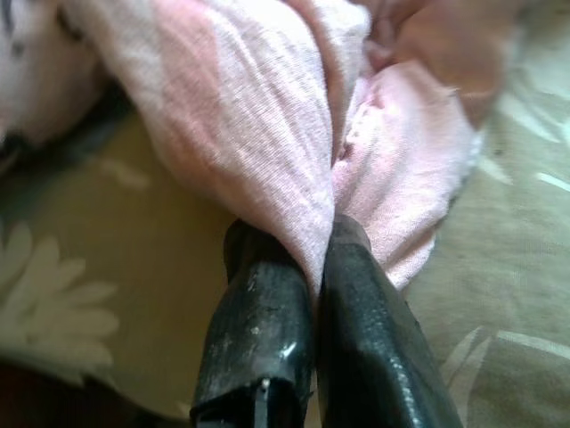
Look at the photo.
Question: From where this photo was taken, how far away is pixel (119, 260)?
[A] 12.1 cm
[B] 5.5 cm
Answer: A

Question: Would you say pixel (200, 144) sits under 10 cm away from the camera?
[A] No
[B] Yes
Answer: B

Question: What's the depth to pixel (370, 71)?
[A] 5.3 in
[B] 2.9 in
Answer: A

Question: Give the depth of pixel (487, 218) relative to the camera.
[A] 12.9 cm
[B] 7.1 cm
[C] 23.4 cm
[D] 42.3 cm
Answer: A

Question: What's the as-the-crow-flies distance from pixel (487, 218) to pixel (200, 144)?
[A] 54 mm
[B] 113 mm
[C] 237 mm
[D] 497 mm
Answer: B

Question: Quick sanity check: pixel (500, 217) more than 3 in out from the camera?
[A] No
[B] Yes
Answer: B

